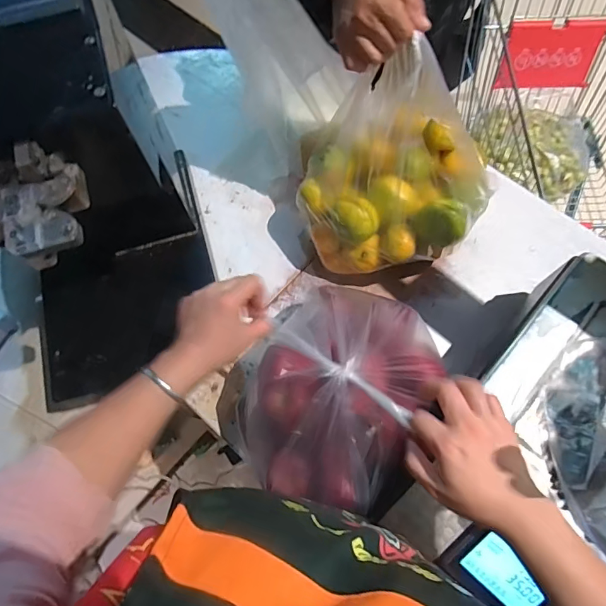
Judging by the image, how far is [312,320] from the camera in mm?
556

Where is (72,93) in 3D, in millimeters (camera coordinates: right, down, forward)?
(-187, -170, 367)

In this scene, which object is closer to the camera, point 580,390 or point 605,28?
point 580,390

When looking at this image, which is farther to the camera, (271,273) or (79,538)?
(271,273)

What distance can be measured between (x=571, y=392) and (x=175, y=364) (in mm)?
415

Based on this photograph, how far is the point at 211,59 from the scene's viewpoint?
86.2 cm

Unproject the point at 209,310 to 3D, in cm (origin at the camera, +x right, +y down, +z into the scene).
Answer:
(-9.8, 0.8, 47.4)

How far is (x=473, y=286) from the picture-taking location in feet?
2.310

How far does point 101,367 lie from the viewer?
0.618 metres

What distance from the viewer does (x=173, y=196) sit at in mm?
599

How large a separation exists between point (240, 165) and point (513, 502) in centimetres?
63.1

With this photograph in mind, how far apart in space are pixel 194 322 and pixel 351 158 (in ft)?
0.929

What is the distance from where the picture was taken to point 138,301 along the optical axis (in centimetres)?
63.9

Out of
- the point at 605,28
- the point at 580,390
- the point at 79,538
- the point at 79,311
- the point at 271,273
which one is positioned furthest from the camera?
the point at 605,28

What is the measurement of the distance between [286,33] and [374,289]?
367mm

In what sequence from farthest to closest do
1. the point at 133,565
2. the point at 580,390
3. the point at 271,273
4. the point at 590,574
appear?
the point at 271,273, the point at 580,390, the point at 590,574, the point at 133,565

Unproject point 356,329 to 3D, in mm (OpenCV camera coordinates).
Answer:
(61, 30, 520)

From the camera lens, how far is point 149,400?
44.1 centimetres

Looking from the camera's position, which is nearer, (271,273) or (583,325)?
(583,325)

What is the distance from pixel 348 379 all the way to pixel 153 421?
20.1 cm

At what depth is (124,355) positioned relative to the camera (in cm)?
62.9

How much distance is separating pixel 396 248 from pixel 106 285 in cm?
40.5

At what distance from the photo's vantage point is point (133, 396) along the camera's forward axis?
0.436m
